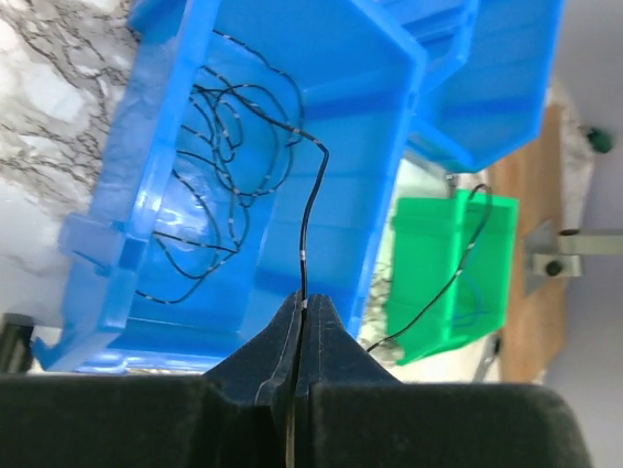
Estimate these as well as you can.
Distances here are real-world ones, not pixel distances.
the point at (335, 191) to the point at (143, 320) dist ... 15.6 centimeters
the point at (99, 174) depth estimate ... 26.6 centimeters
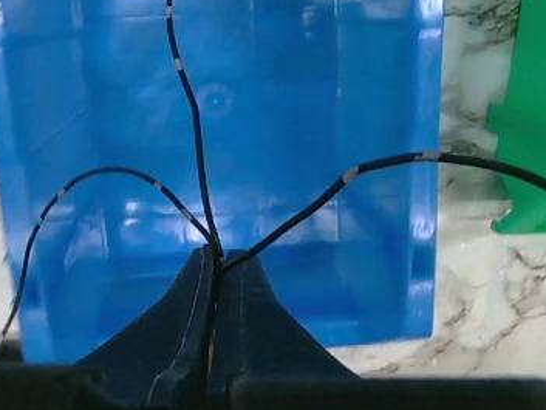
the point at (266, 64) to the point at (102, 67) dist ... 8.0 centimeters
the point at (102, 67) depth estimate ... 29.0 centimeters
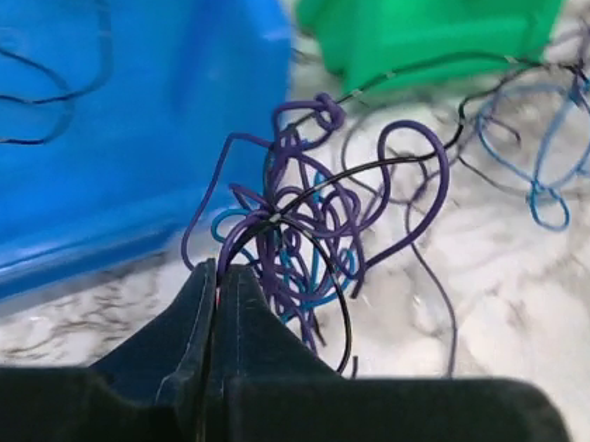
the point at (420, 221) to the point at (253, 10) dist ... 16.7 centimeters
the point at (186, 107) depth estimate ... 23.6 centimeters
